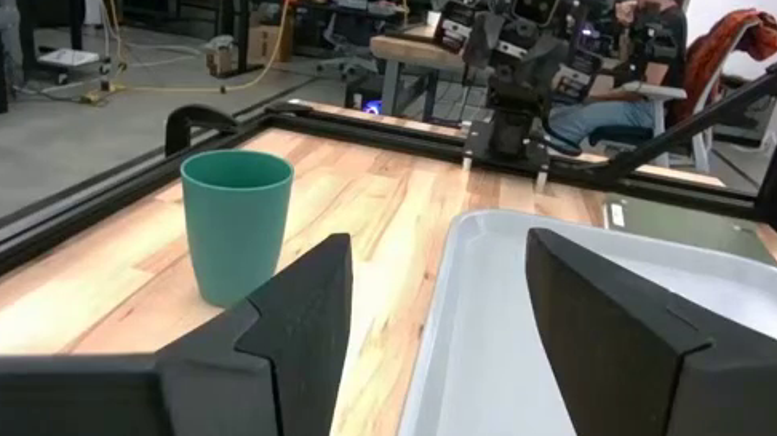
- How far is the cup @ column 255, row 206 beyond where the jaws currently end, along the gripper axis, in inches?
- Approx. 8.8 in.
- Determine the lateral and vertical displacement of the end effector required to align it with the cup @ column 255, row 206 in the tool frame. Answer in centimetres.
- Go 10.3 cm to the left and 9.3 cm down.
